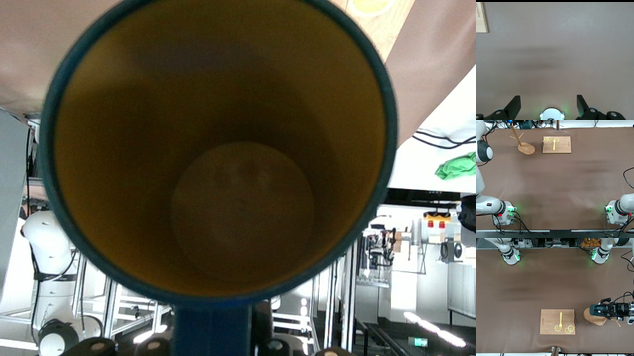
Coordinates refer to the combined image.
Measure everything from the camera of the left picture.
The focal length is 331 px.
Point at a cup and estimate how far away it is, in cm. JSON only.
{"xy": [219, 153], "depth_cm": 15.5}
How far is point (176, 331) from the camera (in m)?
0.092
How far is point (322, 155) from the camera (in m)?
0.125
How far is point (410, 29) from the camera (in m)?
0.487
